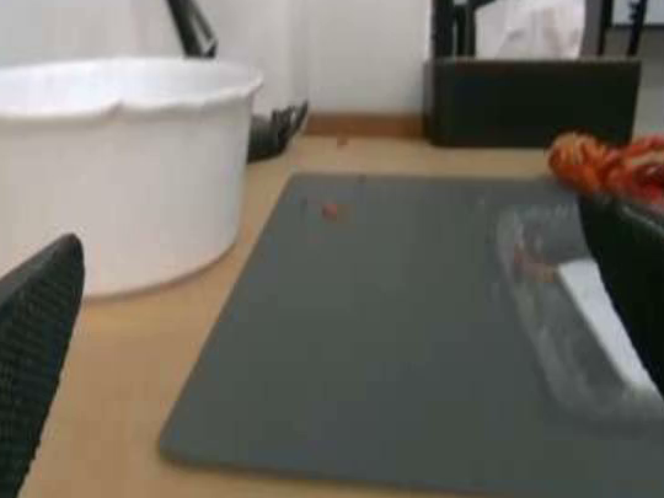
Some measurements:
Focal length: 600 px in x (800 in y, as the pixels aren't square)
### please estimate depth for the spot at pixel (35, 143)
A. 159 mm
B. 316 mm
B

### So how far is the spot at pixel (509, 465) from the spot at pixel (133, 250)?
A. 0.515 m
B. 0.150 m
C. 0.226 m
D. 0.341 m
C

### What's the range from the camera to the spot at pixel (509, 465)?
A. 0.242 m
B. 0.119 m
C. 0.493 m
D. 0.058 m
A

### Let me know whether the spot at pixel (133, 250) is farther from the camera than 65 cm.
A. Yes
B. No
B

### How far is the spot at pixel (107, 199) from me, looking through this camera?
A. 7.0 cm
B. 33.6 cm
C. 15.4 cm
B

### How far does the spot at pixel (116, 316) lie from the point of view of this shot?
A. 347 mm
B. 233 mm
A

